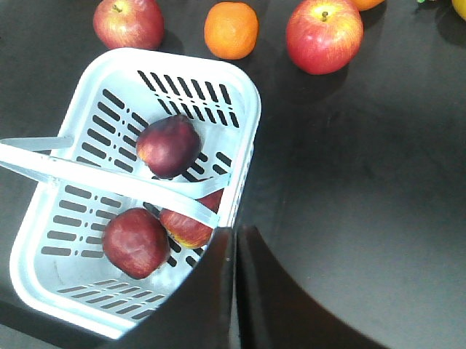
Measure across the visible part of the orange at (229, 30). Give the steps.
Actual size: about 7.8 cm
Edges: (203, 30), (258, 30)
Size in the image = 258 - 203 = 55 px
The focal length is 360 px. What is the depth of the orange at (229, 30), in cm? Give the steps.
Distance from the camera = focal length * actual size / size in the image = 360 * 7.8 / 55 = 51.1 cm
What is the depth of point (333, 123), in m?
0.493
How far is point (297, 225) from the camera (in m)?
0.459
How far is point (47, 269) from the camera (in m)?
0.377
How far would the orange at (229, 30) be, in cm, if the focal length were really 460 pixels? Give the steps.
Distance from the camera = focal length * actual size / size in the image = 460 * 7.8 / 55 = 65.2 cm
